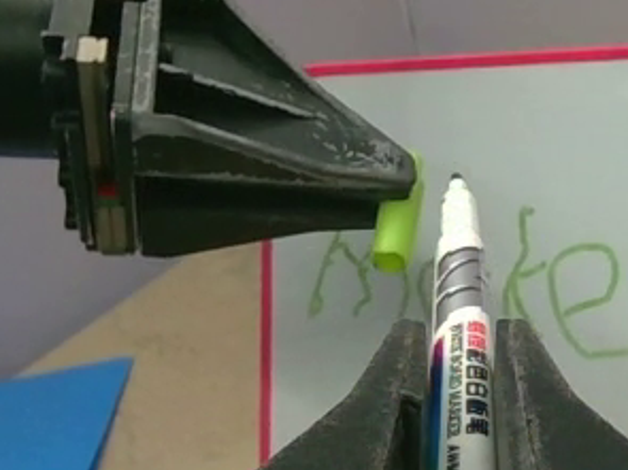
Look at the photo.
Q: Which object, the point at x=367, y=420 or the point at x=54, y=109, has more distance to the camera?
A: the point at x=54, y=109
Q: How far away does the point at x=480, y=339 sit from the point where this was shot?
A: approximately 13.6 centimetres
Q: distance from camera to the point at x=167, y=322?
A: approximately 76.9 centimetres
